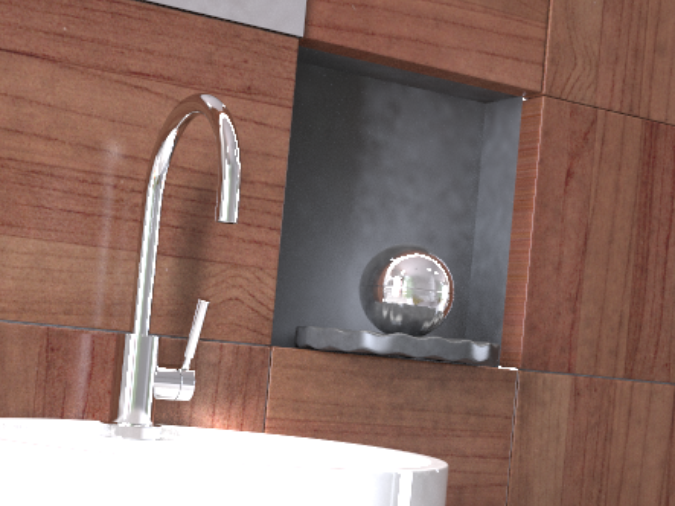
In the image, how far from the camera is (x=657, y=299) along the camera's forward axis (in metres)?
1.64

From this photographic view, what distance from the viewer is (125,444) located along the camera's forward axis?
4.00 feet

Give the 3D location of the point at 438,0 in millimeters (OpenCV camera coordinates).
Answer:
(111, -275, 1494)

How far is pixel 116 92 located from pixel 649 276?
2.29 feet

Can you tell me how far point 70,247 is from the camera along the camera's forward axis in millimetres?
1284

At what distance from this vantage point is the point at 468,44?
151 cm

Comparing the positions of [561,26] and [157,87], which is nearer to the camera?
[157,87]

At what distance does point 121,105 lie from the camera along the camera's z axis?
1.31 m

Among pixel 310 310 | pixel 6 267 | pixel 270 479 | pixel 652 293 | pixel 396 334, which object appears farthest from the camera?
pixel 652 293

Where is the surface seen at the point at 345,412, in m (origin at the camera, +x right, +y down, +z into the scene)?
(0.01, 0.17, 1.42)

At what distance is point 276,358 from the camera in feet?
4.55

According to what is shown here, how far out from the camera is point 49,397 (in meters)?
1.27

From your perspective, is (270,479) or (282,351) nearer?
(270,479)

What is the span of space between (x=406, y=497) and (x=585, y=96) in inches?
29.2

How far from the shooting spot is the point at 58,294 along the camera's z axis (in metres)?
1.28

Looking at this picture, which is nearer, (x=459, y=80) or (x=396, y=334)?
(x=396, y=334)

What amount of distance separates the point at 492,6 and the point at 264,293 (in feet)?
1.41

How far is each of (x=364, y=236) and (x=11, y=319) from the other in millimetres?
466

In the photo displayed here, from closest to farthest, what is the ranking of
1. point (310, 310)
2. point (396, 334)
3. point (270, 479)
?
point (270, 479) → point (396, 334) → point (310, 310)

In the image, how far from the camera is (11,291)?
49.4 inches

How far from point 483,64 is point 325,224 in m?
0.25

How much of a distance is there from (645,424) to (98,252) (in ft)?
2.35

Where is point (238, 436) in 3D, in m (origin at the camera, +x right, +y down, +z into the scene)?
(-0.10, 0.18, 1.31)
